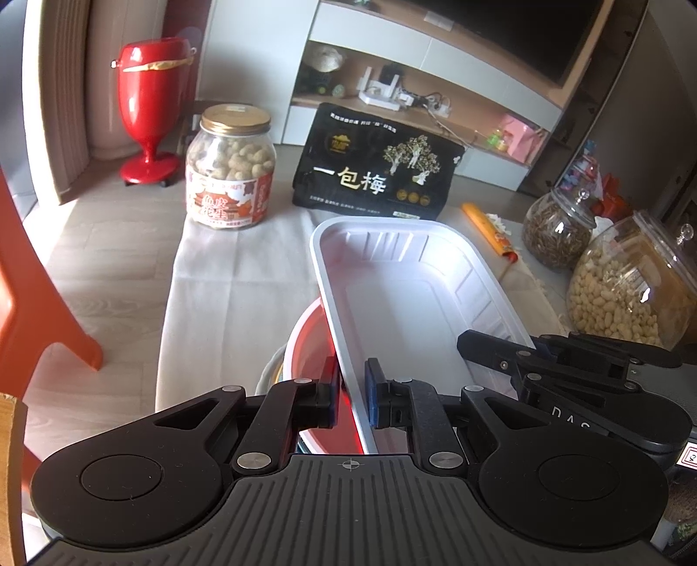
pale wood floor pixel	109,243
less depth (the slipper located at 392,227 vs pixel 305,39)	No slipper visible.
